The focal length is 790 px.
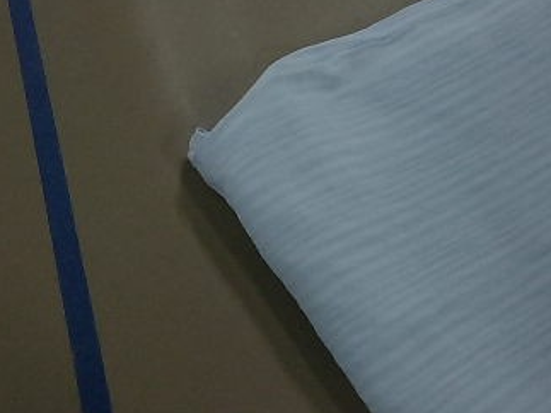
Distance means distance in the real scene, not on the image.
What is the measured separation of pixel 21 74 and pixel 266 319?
150mm

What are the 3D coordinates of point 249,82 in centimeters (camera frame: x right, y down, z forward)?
(-1.1, -5.4, 34.6)

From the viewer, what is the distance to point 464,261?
0.31m

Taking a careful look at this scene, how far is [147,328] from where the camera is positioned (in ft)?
0.94

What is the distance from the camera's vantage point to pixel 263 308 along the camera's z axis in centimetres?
29.8

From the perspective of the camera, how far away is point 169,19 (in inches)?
13.96

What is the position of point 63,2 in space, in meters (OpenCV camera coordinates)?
(-0.097, -0.094, 0.354)

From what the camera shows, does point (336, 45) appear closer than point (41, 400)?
No

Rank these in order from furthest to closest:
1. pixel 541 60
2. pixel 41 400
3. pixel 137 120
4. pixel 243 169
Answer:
pixel 541 60
pixel 137 120
pixel 243 169
pixel 41 400

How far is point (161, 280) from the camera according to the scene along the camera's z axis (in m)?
0.30

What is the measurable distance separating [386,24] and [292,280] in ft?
0.42

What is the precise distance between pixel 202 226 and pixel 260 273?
0.097 ft

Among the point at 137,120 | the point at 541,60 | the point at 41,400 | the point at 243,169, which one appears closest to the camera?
the point at 41,400

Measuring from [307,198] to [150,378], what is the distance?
3.42 inches

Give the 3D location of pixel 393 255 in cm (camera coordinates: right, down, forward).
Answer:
(4.3, 1.8, 30.1)

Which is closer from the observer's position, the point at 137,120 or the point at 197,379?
the point at 197,379

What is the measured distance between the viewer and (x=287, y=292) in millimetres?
303

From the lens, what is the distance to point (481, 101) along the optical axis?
0.34 metres

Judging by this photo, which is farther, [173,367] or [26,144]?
[26,144]

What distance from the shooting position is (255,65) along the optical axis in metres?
0.35

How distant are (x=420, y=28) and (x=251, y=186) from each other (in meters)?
0.11

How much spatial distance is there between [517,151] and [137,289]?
0.541ft

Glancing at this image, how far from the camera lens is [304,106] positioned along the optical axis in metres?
0.32
